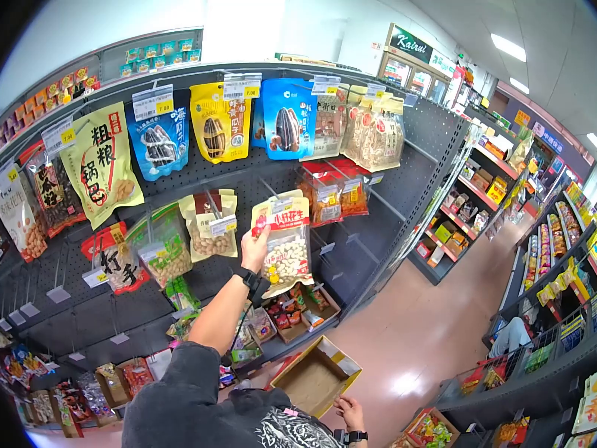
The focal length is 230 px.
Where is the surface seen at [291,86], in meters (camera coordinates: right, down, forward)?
(-0.022, -0.332, 0.482)

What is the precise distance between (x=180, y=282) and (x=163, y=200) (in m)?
0.30

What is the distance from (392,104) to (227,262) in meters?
0.84

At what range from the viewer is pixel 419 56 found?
1.84 m

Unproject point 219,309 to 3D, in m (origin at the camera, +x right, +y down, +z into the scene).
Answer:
(-0.167, 0.177, 0.436)

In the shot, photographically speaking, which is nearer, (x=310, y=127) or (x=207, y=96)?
(x=207, y=96)

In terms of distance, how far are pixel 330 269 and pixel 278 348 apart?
2.024 feet

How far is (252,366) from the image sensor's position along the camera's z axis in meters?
1.15

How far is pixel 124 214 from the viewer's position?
477mm

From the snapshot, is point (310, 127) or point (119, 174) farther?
point (310, 127)

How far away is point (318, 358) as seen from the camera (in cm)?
100.3

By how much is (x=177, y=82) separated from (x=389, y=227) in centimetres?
97.3

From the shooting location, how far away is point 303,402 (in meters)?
0.84

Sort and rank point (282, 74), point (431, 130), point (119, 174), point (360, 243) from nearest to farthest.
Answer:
1. point (119, 174)
2. point (282, 74)
3. point (431, 130)
4. point (360, 243)

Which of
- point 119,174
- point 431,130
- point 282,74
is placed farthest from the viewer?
point 431,130

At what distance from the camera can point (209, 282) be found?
904mm

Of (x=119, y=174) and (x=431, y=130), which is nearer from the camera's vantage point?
(x=119, y=174)

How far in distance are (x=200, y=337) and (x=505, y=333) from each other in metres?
2.29

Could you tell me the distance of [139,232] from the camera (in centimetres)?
50.6

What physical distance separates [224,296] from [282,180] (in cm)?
47.3

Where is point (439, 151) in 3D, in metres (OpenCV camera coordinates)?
(0.502, -0.267, 0.684)

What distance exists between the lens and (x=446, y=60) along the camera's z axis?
7.094 feet

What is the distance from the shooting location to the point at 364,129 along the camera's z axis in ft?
2.19
